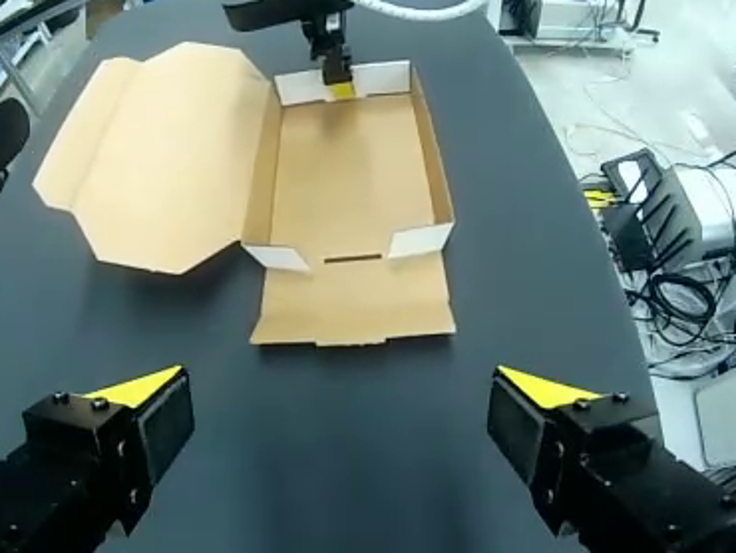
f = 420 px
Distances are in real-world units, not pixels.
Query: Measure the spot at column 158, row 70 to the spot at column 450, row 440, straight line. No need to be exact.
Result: 410 millimeters
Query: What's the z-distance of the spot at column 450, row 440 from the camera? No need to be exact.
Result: 262 millimeters
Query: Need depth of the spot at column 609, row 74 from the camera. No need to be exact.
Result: 1491 millimeters
